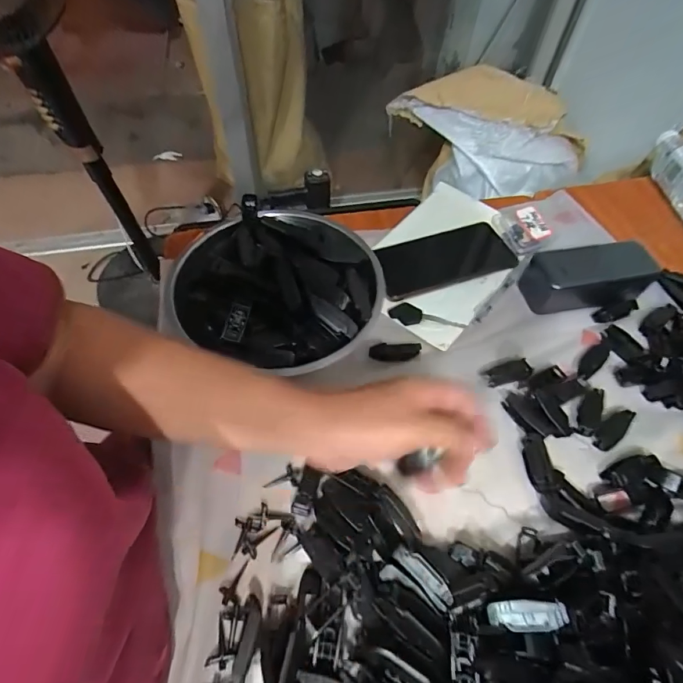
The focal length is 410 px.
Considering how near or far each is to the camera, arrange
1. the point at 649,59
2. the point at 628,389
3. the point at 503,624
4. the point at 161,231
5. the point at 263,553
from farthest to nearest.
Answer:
the point at 161,231
the point at 649,59
the point at 628,389
the point at 263,553
the point at 503,624

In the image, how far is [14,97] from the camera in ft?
2.320

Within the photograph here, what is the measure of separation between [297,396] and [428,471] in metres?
0.104

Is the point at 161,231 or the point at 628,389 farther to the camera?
the point at 161,231

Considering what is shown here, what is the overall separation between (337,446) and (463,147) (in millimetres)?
958

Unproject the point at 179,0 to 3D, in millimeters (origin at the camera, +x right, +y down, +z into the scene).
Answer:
(-367, -775, 924)

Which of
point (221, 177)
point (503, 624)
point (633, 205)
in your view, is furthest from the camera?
point (221, 177)

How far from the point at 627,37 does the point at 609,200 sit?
2.433 ft

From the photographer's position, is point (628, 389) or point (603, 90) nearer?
point (628, 389)

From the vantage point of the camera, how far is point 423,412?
256 mm

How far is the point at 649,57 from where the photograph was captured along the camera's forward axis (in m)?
0.983

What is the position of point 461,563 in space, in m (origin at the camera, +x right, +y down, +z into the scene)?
(0.091, 0.168, 0.308)

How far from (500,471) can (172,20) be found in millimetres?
2338

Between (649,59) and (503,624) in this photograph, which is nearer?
(503,624)

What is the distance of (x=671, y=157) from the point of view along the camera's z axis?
20.96 inches

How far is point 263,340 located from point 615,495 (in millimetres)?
331

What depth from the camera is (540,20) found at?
1049 mm

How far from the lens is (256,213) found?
0.434 metres

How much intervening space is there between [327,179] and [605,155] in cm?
83.1

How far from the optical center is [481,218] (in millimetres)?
503

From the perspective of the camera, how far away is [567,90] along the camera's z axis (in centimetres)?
109.9

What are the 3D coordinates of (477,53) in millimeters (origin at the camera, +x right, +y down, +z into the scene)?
(363, -773, 1090)

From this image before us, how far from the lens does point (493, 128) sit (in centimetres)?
95.2
